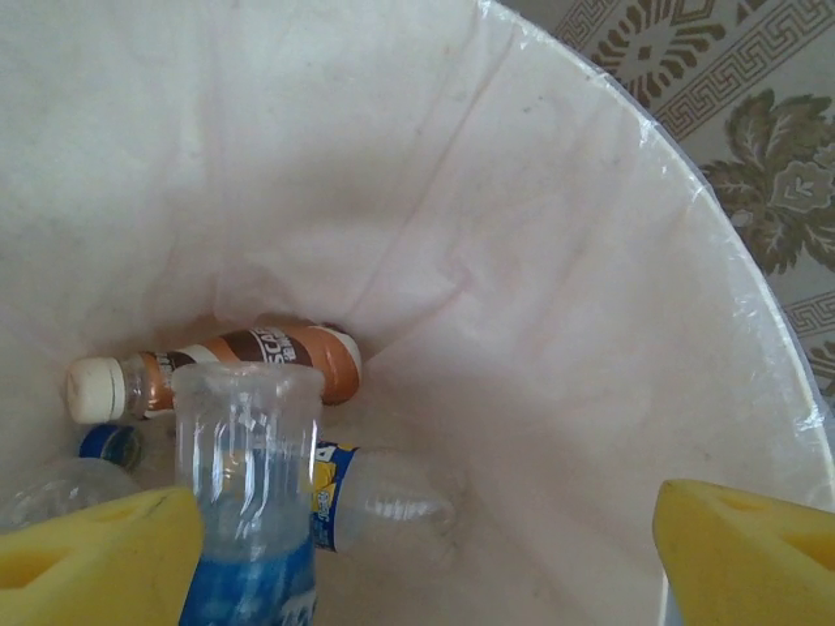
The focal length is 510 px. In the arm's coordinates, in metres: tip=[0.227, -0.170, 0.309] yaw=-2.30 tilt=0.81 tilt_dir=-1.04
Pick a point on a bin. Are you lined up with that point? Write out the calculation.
Bin: pixel (407, 172)
Where the gripper would land if lowered straight down: (315, 495)
Offset right in the picture ≈ 0.017 m
Offset up in the picture ≈ 0.118 m
Picture right, in the arm's axes = (cos(yaw), sin(yaw)) = (cos(-2.30), sin(-2.30)) = (-0.666, -0.746)
Picture up, in the arm's axes = (-sin(yaw), cos(yaw)) = (0.746, -0.666)
Move = offset right × picture right + offset up × picture up = 0.017 × (-0.666, -0.746) + 0.118 × (0.746, -0.666) = (0.077, -0.091) m
Goal = tip + move = (0.227, -0.170) + (0.077, -0.091) = (0.304, -0.261) m
Length of the move = √(0.077² + (-0.091)²) = 0.119 m
Lined up (within 0.02 m)? 0.119 ≥ 0.02, so no
